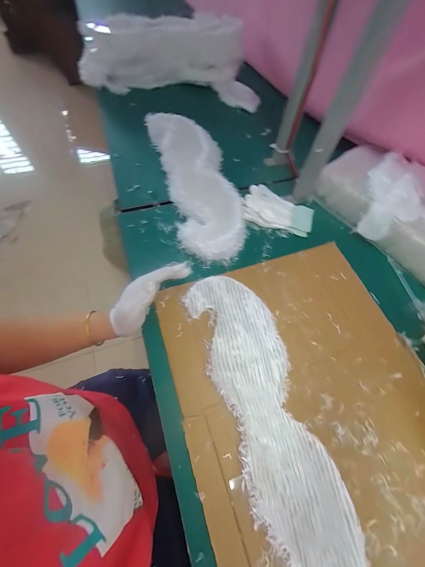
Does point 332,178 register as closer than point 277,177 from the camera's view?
Yes

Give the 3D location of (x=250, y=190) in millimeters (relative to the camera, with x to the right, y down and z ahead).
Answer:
(85, -210, 515)

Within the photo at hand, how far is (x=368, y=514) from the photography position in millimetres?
298

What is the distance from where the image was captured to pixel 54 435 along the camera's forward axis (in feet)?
0.792

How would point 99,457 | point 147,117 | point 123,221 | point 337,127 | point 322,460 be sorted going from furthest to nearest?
point 147,117
point 123,221
point 337,127
point 322,460
point 99,457

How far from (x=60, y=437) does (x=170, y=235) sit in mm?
372

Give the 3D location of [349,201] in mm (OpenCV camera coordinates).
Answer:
(305, -182, 505)

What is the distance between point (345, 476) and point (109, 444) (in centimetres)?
32.6

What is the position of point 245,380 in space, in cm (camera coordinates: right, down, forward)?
(5.2, 15.4, 36.0)

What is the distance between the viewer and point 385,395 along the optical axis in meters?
0.366

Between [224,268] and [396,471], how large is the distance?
401 mm

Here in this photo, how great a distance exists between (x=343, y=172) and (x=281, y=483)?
586 mm

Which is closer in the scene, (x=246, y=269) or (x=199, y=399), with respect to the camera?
(x=199, y=399)

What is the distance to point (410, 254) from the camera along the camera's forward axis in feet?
1.493

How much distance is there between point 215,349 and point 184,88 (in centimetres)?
86.7

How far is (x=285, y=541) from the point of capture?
271 millimetres

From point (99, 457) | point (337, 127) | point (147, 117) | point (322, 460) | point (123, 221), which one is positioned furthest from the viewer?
point (147, 117)

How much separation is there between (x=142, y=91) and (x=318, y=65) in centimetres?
55.9

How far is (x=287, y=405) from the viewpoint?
1.142 ft

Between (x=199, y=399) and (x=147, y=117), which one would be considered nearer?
(x=199, y=399)

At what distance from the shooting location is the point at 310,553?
0.905 feet

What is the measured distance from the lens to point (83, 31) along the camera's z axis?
807 millimetres

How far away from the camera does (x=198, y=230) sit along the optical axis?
1.452ft
